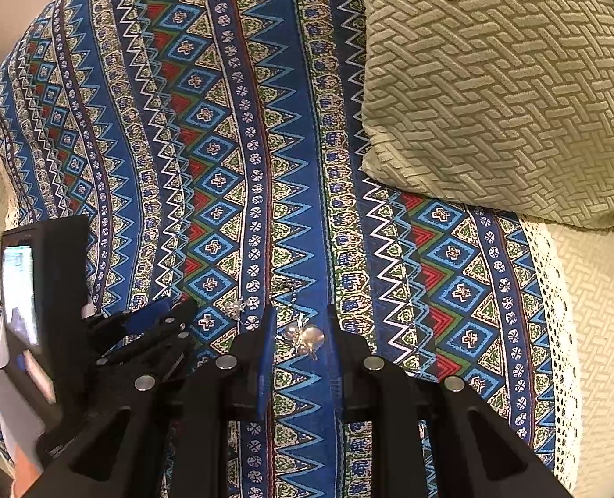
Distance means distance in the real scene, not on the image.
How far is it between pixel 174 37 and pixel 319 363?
12.27 inches

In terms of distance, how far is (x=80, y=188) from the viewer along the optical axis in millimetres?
263

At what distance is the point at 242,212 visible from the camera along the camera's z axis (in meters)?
0.254

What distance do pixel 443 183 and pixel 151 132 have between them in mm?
295

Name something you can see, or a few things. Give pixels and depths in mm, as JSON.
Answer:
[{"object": "silver pearl brooch", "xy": [305, 338], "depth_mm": 195}]

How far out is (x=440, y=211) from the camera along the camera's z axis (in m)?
0.216

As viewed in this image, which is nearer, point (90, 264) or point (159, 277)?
point (159, 277)

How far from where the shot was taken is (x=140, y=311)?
7.21 inches

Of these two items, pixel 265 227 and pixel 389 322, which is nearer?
pixel 389 322

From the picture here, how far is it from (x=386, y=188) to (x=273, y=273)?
12.8 centimetres

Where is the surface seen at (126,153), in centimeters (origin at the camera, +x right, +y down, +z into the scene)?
(-20.6, -10.9, 24.5)

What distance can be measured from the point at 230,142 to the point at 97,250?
222 mm

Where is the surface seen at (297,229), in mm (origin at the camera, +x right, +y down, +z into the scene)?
(-8, -17, 236)

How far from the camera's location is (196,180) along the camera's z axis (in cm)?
26.5

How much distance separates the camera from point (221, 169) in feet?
0.858

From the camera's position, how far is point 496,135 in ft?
0.485

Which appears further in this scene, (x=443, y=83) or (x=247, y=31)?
(x=247, y=31)

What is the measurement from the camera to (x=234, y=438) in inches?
6.58
